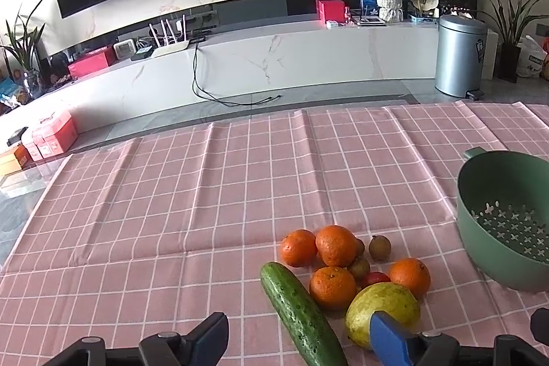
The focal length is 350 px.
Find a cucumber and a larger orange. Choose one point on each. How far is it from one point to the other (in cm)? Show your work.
Cucumber: pixel (316, 342), depth ~ 30.0 cm
Larger orange: pixel (337, 244), depth ~ 35.4 cm
Gap in the image plane ~ 8.8 cm
Depth gap = 35.4 - 30.0 = 5.4 cm
Distance = sqrt(gap in the image plane**2 + depth gap**2) = sqrt(8.8**2 + 5.4**2) = 10.3 cm
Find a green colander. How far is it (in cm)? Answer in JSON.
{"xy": [530, 225], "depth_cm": 40.3}
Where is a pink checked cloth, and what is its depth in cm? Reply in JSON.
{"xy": [151, 234], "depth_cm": 46.2}
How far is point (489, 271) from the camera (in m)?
0.329
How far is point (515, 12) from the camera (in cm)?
149.8
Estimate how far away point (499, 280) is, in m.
0.328
